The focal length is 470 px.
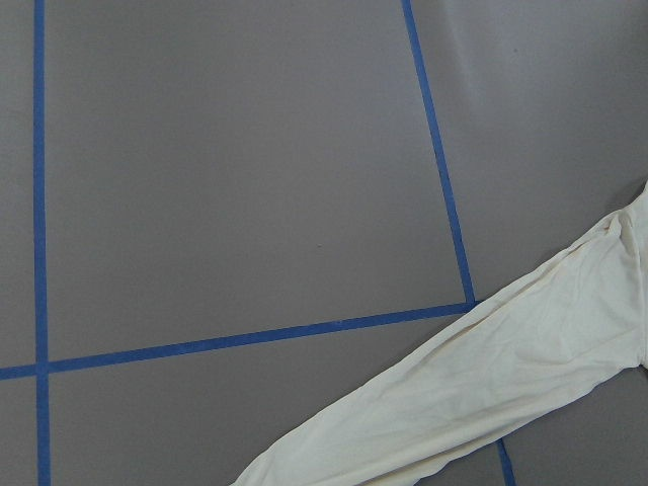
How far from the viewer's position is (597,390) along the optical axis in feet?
1.522

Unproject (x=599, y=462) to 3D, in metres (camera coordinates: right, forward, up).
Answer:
(0.263, 0.447, -0.207)

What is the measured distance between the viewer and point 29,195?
0.441 m

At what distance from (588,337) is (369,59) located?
37.1 cm

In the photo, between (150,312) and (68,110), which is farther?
(68,110)

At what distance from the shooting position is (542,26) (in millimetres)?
559

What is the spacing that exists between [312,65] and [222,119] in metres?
0.116

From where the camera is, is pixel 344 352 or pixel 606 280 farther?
pixel 606 280

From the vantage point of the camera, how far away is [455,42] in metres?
0.539

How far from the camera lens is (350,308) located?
1.486 feet

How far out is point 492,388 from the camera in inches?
17.62

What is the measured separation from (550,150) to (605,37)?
0.179 meters

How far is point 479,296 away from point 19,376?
42.8 centimetres

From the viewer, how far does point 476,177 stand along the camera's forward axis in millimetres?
502

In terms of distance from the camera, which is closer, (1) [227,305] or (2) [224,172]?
(1) [227,305]

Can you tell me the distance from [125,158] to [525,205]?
41.4cm

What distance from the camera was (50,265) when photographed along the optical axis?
0.429 m

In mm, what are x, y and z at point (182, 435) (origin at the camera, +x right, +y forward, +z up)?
(-123, 409, -165)

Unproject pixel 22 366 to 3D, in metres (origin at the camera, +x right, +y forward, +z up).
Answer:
(-0.262, 0.407, -0.104)

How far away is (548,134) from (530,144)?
0.027 meters

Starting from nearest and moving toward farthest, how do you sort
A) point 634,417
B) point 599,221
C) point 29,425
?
point 29,425, point 634,417, point 599,221

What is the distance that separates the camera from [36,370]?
0.407 m

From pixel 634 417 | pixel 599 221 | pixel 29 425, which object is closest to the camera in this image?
pixel 29 425
